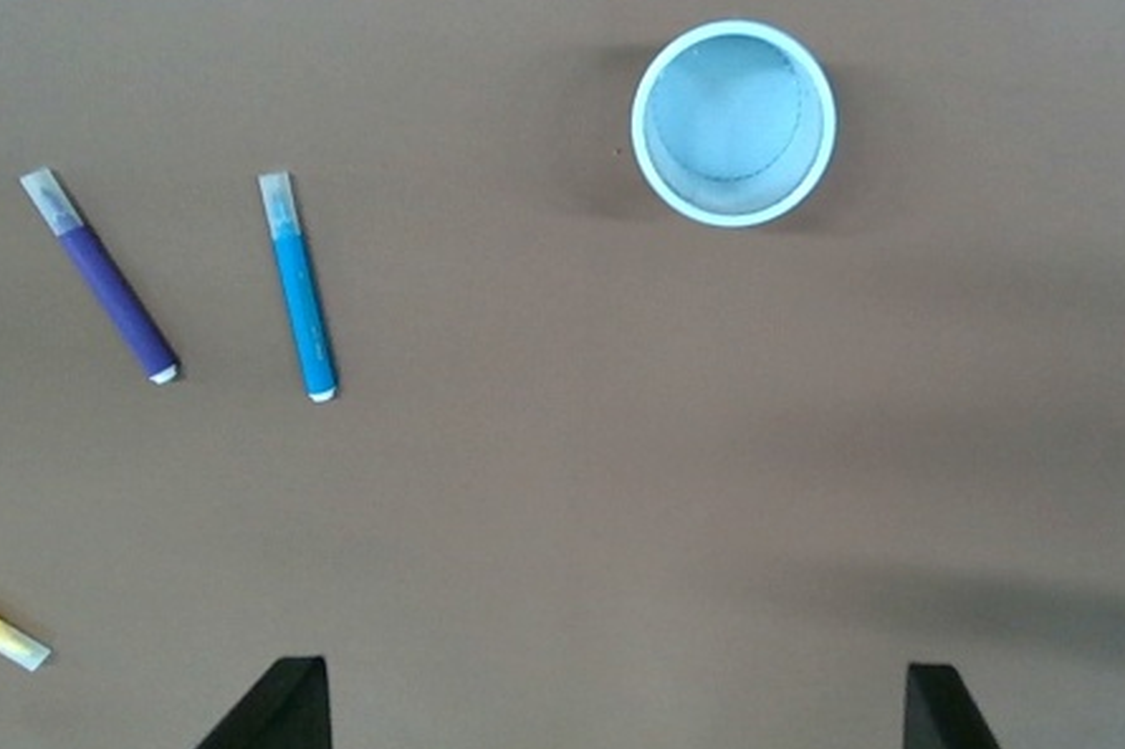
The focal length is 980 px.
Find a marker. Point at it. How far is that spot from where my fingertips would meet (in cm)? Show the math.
Where the fingertips would meet: pixel (629, 687), depth ≈ 16.4 cm
Marker: pixel (84, 249), depth ≈ 54.2 cm
Ahead = object depth - fingertip depth = 54.2 - 16.4 = 37.8 cm
Right of the fingertips ≈ -32.9 cm
Down from the fingertips ≈ -10.5 cm
Distance = √(ahead² + right² + down²) = √(37.8² + (-32.9)² + (-10.5)²) = 51.2 cm
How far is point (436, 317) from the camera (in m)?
0.56
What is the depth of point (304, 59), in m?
0.52
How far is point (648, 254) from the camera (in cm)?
55.2
